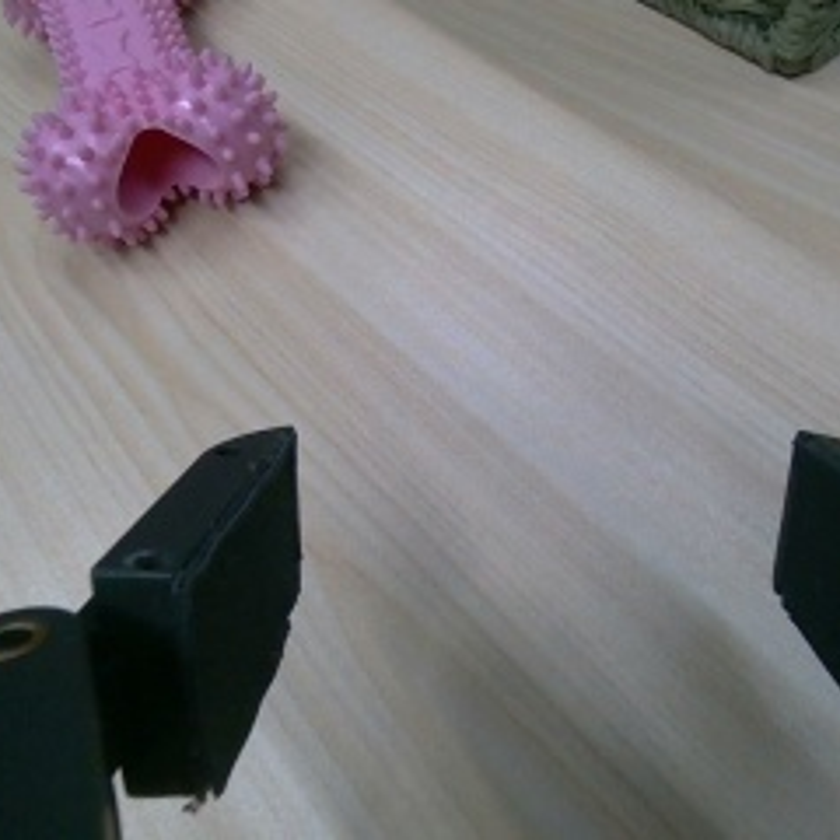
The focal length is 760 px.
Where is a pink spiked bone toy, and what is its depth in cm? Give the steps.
Location: (162, 131)
Opposite edges: (36, 122), (278, 122)
Size in the image = 278 - 36 = 242 px
True size ≈ 5.1 cm
Distance = focal length · true size / size in the image = 760 · 5.1 / 242 = 16.0 cm
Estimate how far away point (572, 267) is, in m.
0.162
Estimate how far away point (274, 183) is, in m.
0.187
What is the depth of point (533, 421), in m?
0.146
